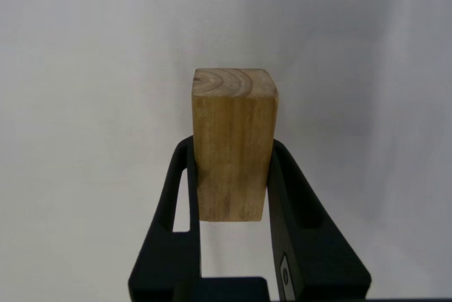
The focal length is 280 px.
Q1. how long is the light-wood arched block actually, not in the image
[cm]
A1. Approx. 6.5 centimetres

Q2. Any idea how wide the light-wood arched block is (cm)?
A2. Approx. 3.0 centimetres

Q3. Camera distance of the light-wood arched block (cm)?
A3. Approx. 10.3 centimetres

